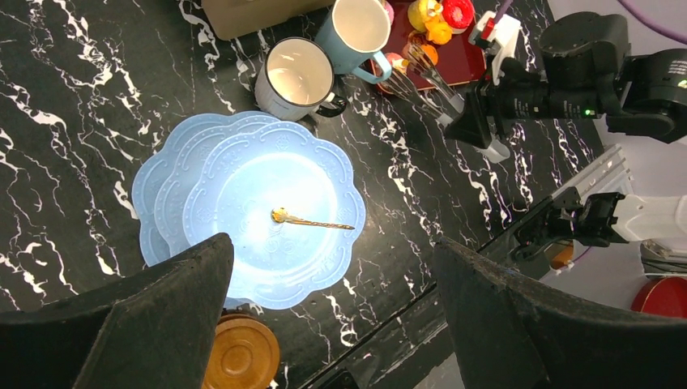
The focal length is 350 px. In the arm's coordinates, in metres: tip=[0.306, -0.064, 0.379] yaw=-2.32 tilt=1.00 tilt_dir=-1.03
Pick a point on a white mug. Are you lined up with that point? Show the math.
White mug: at (294, 83)
Going straight down, the gripper lands at: (258, 229)
Error right in the image ≈ 0.060 m
Error up in the image ≈ 0.176 m
Image right, in the arm's axes = (cos(yaw), sin(yaw)) = (cos(-2.32), sin(-2.32)) = (-0.681, -0.732)
Image up, in the arm's axes = (-sin(yaw), cos(yaw)) = (0.732, -0.681)
Move = error right · image right + error up · image up = 0.060 · (-0.681, -0.732) + 0.176 · (0.732, -0.681) = (0.088, -0.164) m
Target = tip + move = (0.306, -0.064) + (0.088, -0.164) = (0.394, -0.228) m
Length of the move = √(0.088² + (-0.164)²) = 0.186 m
Lined up (within 0.02 m)? 0.186 ≥ 0.02, so no
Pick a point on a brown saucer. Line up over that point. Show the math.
Brown saucer: at (244, 356)
Going straight down, the gripper lands at: (258, 229)
Error right in the image ≈ 0.018 m (as if seen from straight overhead; perspective puts the point's pixel left of the landing spot)
Error up in the image ≈ -0.169 m
Image right, in the arm's axes = (cos(yaw), sin(yaw)) = (cos(-2.32), sin(-2.32)) = (-0.681, -0.732)
Image up, in the arm's axes = (-sin(yaw), cos(yaw)) = (0.732, -0.681)
Move = error right · image right + error up · image up = 0.018 · (-0.681, -0.732) + (-0.169) · (0.732, -0.681) = (-0.136, 0.102) m
Target = tip + move = (0.306, -0.064) + (-0.136, 0.102) = (0.170, 0.038) m
Length of the move = √((-0.136)² + 0.102²) = 0.170 m
Lined up to begin with (within 0.02 m)? 0.170 ≥ 0.02, so no
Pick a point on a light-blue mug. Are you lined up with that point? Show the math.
Light-blue mug: at (352, 38)
Going straight down, the gripper lands at: (258, 229)
Error right in the image ≈ 0.130 m
Error up in the image ≈ 0.240 m
Image right, in the arm's axes = (cos(yaw), sin(yaw)) = (cos(-2.32), sin(-2.32)) = (-0.681, -0.732)
Image up, in the arm's axes = (-sin(yaw), cos(yaw)) = (0.732, -0.681)
Move = error right · image right + error up · image up = 0.130 · (-0.681, -0.732) + 0.240 · (0.732, -0.681) = (0.087, -0.259) m
Target = tip + move = (0.306, -0.064) + (0.087, -0.259) = (0.393, -0.323) m
Length of the move = √(0.087² + (-0.259)²) = 0.273 m
Lined up (within 0.02 m)? 0.273 ≥ 0.02, so no
